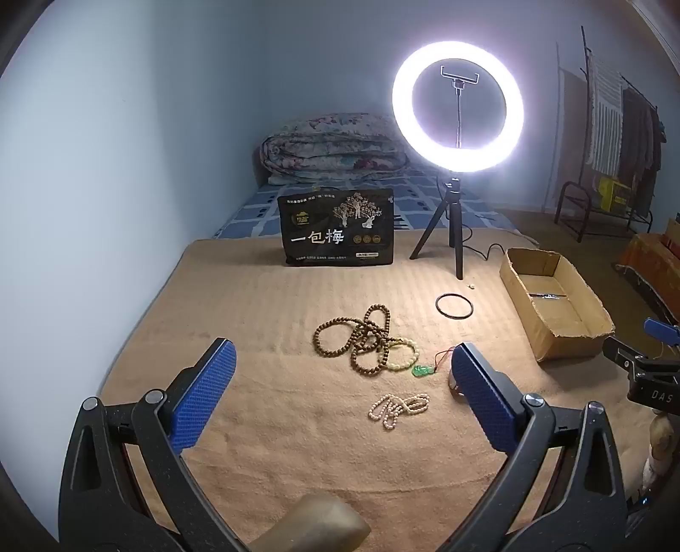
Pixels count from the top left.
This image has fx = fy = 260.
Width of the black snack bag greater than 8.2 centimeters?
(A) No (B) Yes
B
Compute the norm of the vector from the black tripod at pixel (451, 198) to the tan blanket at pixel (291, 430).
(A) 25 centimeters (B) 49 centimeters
B
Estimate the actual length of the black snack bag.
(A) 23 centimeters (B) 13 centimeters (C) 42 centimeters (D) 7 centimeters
A
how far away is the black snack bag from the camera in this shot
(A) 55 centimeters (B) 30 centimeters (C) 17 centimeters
A
